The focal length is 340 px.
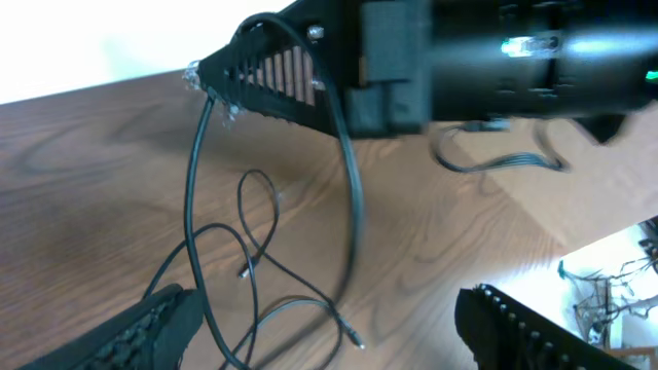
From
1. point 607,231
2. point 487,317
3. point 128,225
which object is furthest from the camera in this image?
point 607,231

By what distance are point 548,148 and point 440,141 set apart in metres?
0.240

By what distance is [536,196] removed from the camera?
0.818m

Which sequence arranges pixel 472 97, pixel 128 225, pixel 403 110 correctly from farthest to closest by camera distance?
pixel 128 225 → pixel 472 97 → pixel 403 110

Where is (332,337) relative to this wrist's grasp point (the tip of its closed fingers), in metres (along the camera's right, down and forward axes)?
(0.002, 0.171, 0.354)

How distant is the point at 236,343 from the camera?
39.5 centimetres

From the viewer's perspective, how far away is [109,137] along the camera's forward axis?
47.2 cm

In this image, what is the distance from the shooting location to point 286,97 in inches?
6.11

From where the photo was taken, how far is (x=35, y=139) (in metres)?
0.427

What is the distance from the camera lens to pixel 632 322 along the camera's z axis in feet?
7.309

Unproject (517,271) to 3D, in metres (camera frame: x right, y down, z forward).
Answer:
(0.389, 0.181, 0.696)

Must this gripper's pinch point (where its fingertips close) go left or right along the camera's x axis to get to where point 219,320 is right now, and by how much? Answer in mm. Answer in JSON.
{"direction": "left", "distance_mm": 135}

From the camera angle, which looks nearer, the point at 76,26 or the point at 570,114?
the point at 570,114

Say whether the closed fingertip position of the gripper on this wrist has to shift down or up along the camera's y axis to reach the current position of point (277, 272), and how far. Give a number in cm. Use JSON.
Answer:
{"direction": "down", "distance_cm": 8.9}

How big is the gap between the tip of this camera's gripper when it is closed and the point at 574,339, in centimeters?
5.7

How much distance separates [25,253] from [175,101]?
0.995 feet

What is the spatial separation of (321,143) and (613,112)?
1.762 feet

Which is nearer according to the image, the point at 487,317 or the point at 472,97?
the point at 487,317

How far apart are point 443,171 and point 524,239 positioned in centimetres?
24.5

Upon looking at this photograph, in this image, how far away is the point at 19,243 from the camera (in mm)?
359

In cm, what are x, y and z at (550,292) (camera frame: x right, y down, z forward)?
(46.6, 22.8, 70.5)

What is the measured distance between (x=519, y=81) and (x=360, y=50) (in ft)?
0.219

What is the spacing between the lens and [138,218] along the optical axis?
428 mm

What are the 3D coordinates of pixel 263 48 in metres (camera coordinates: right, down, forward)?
(-0.032, -0.064, 0.155)

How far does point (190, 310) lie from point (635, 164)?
0.885m

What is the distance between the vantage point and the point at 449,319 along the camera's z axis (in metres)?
0.551
